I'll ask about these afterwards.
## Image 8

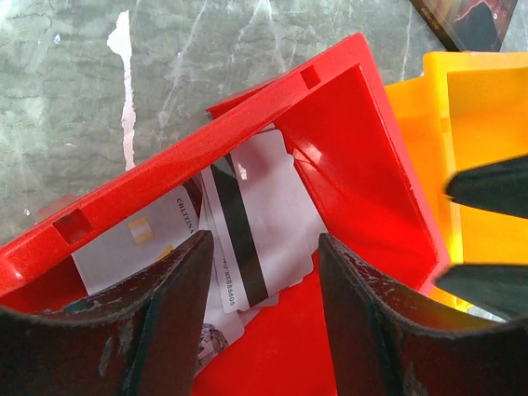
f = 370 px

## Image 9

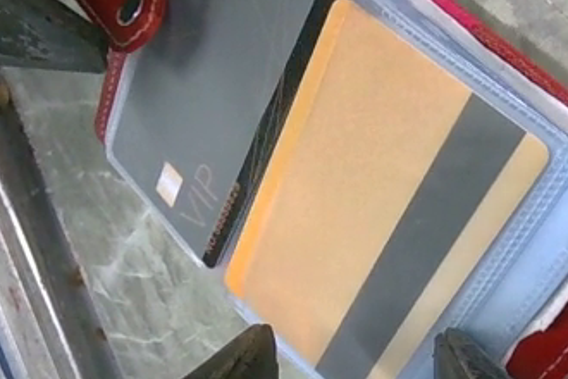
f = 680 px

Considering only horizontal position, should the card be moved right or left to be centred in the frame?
Left
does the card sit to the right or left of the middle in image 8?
Left
